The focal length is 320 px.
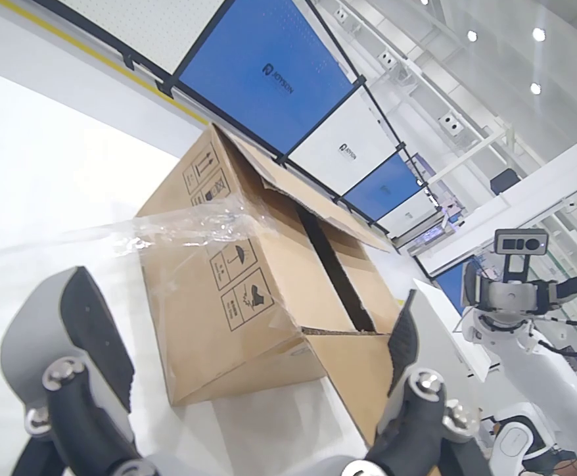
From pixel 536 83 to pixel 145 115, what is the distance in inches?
253.90

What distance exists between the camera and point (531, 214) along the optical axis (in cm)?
528.7

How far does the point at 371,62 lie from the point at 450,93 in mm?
1583

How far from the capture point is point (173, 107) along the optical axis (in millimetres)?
2370

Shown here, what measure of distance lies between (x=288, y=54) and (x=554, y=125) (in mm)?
5307

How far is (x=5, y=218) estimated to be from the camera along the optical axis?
254 millimetres

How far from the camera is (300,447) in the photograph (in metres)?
0.363

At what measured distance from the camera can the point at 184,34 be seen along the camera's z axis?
7.142ft

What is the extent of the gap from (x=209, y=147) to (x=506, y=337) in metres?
0.524

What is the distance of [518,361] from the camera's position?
1.684 feet

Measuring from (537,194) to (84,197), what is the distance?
20.993 ft

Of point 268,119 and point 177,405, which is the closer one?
point 177,405

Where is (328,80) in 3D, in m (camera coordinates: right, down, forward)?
(0.337, -1.371, 2.956)

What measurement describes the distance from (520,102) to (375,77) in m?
2.539

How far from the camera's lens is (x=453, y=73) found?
637.6 cm

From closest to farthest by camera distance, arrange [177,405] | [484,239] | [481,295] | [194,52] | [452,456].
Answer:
[452,456] < [177,405] < [481,295] < [194,52] < [484,239]

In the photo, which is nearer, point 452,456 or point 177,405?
point 452,456

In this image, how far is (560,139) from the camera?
550.7cm

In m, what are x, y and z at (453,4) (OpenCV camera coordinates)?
(2.881, -4.095, 6.018)

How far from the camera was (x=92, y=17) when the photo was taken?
1865 millimetres

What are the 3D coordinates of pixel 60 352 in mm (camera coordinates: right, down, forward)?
(-60, 30, 73)

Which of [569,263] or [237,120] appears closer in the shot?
[237,120]

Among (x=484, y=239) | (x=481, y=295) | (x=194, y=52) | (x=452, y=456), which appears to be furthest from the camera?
(x=484, y=239)
